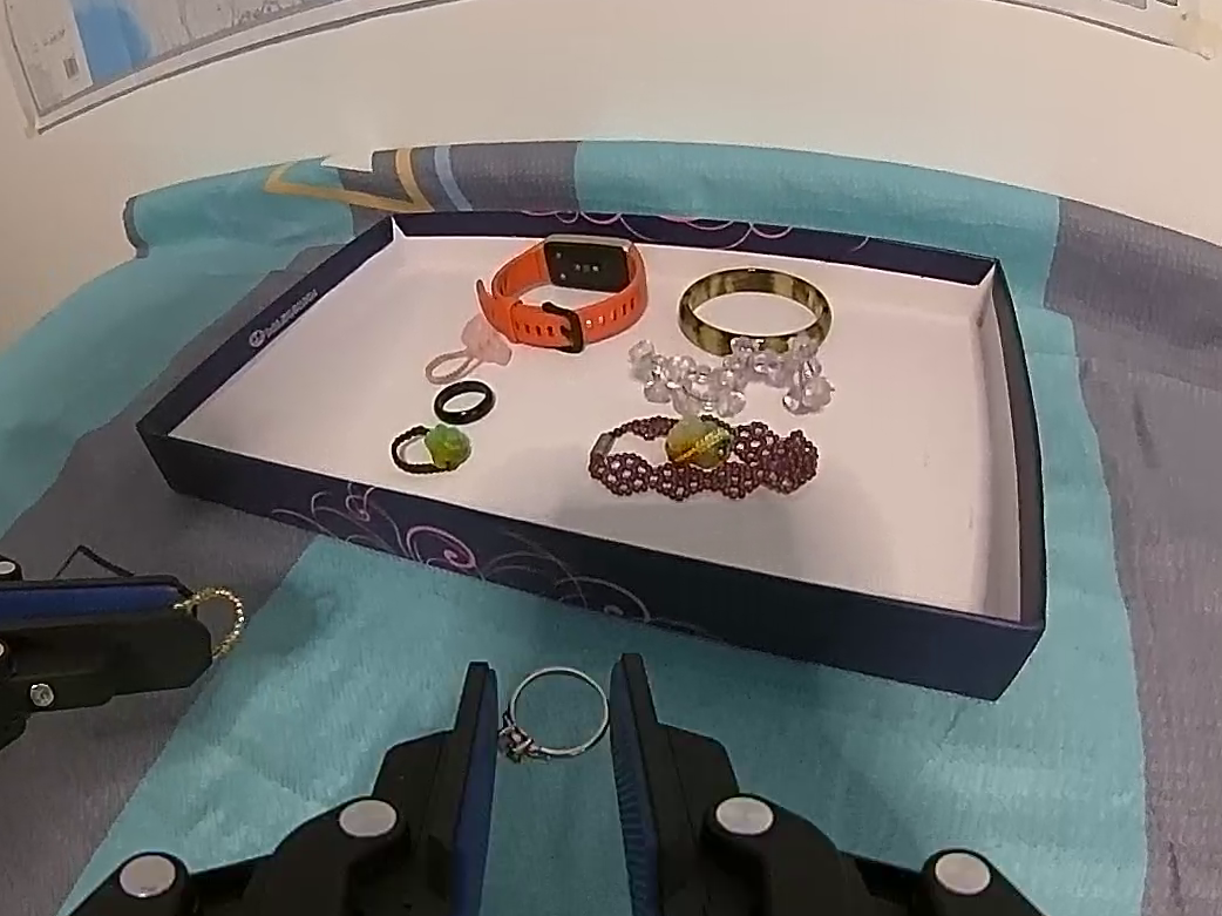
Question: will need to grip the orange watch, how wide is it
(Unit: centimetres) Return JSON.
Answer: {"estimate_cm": 7.1}

